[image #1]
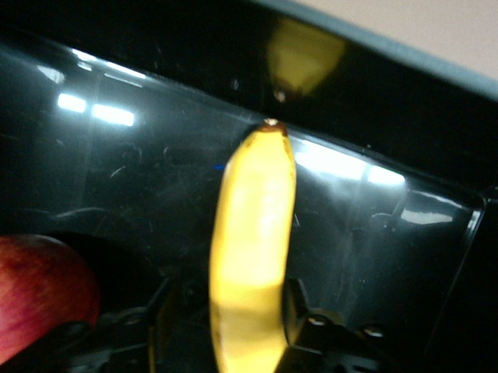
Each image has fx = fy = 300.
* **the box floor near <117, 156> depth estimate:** 16.4 centimeters
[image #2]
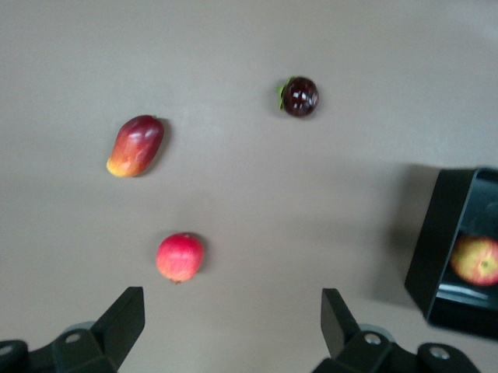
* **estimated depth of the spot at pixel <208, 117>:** 51.8 centimeters
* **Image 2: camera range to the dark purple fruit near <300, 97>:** 45.2 centimeters
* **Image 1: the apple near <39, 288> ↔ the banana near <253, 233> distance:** 8.6 centimeters
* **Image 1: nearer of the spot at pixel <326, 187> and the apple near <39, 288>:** The apple near <39, 288>
